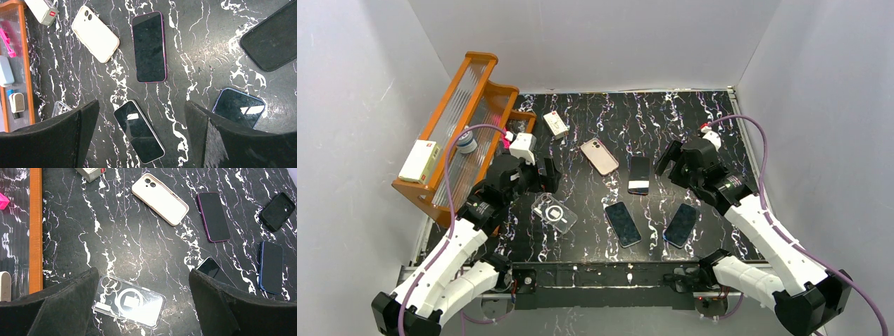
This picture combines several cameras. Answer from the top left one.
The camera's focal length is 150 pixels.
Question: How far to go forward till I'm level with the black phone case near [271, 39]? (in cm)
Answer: 12.7 centimeters

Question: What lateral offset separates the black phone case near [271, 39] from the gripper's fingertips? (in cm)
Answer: Right 20.7 centimeters

